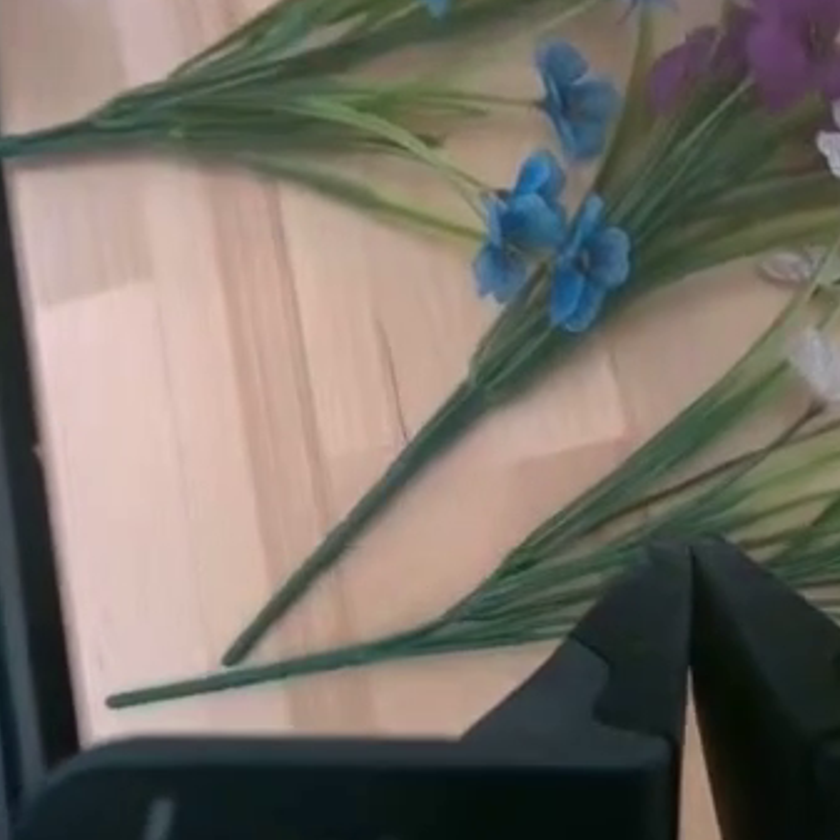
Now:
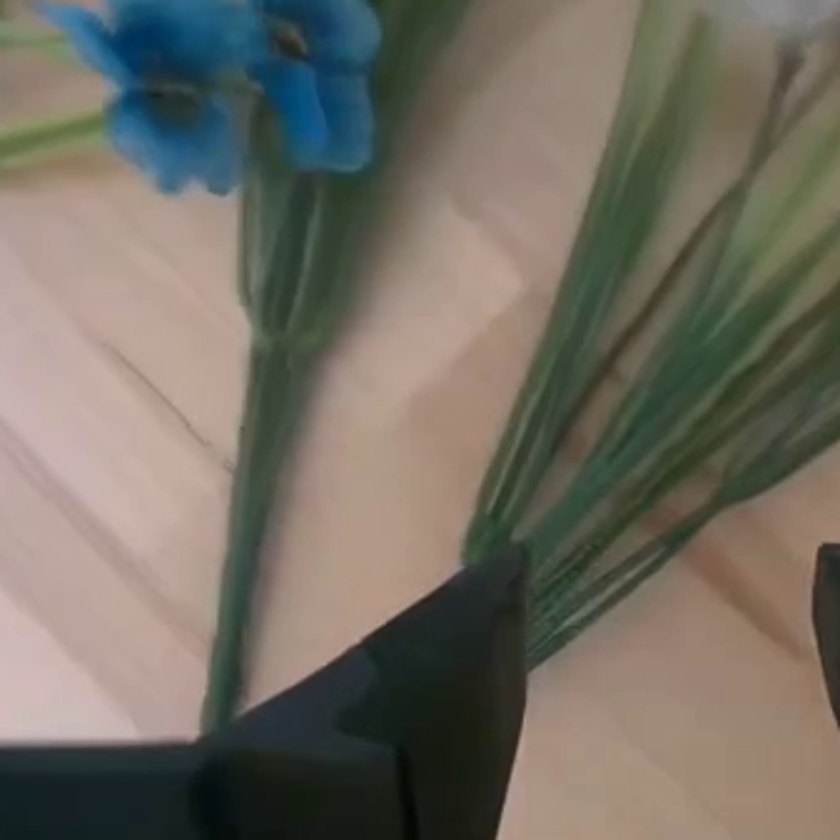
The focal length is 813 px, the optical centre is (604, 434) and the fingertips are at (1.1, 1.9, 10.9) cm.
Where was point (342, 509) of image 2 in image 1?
[451, 498]
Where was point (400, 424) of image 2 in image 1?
[510, 470]
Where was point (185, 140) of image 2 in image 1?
[500, 274]
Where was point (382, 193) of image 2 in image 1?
[577, 340]
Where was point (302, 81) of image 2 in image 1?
[577, 282]
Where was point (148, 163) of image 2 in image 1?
[480, 278]
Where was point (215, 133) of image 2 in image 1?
[515, 275]
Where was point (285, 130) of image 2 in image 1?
[551, 294]
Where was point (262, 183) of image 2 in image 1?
[520, 307]
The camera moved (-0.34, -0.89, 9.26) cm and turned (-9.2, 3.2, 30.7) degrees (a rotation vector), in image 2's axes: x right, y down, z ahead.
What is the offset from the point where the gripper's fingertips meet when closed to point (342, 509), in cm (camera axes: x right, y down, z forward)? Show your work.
Match in image 1: (451, 498)
Lens distortion: small
With the camera's turn undone = (451, 498) rotated by (9.2, -3.2, -30.7) degrees = (427, 455)
Disparity in x = 427 - 342 = 85 px
Pixels from centre = 427 - 604 = -177 px
Depth = (focal length * move right - pixels from centre * move ahead) / disparity = (813 * (-0.34) - (-177) * 9.26) / 85 = (-276.42 - (-1639.02)) / 85 = 1362.6 / 85 = 16.0 cm
Right of the camera = (x - centre x) * depth / focal length = (342 - 604) * 16.0 / 813 = -5.2 cm
Down from the camera = (y - centre y) * depth / focal length = (509 - 434) * 16.0 / 813 = 1.5 cm
Offset = (right, down, depth) - fingertips = (-5.2, 1.5, 16.0) - (1.1, 1.9, 10.9) = (-6.3, -0.4, 5.1) cm
Would closing now pinch that exact spot? no
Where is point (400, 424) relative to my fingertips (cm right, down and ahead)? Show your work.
Match in image 1: (510, 470)
Lens distortion: small
With the camera's turn undone = (510, 470) rotated by (9.2, -3.2, -30.7) degrees = (463, 400)
Disparity in x = 463 - 400 = 63 px
Pixels from centre = 463 - 604 = -141 px
Depth = (focal length * move right - pixels from centre * move ahead) / disparity = (813 * (-0.34) - (-141) * 9.26) / 63 = (-276.42 - (-1305.66)) / 63 = 1029.24 / 63 = 16.3 cm
Right of the camera = (x - centre x) * depth / focal length = (400 - 604) * 16.3 / 813 = -4.1 cm
Down from the camera = (y - centre y) * depth / focal length = (424 - 434) * 16.3 / 813 = -0.2 cm
Offset = (right, down, depth) - fingertips = (-4.1, -0.2, 16.3) - (1.1, 1.9, 10.9) = (-5.2, -2.1, 5.4) cm
Would closing now pinch that exact spot? no
